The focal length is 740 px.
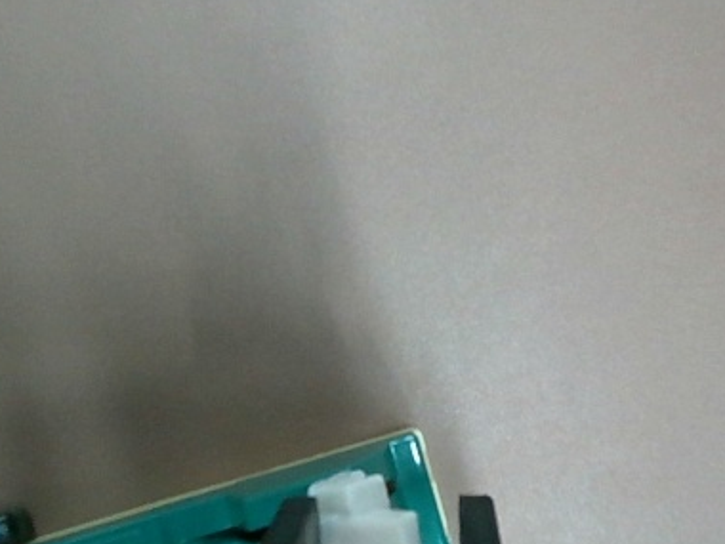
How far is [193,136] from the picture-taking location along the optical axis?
0.782ft

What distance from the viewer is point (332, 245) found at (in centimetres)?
23.4

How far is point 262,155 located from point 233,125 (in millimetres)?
13

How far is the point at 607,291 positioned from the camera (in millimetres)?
232

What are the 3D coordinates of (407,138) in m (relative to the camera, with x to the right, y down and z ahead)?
(0.015, -0.043, 0.239)

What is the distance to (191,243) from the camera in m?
0.233

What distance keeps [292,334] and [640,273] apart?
0.113 meters

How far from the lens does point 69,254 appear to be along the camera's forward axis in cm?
23.2

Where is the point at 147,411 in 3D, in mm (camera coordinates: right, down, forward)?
(-63, 42, 226)

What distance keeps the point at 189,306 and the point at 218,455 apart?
0.150 feet

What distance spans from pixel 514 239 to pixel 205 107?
10.7 cm

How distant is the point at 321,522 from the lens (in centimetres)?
16.1

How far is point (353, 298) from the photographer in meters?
0.231

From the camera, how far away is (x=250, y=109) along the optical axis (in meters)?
0.240

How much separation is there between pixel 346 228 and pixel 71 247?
8.3cm

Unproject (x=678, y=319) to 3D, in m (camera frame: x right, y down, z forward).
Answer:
(0.103, 0.015, 0.231)

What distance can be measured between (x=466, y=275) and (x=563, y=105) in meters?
0.066

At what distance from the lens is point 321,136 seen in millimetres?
239
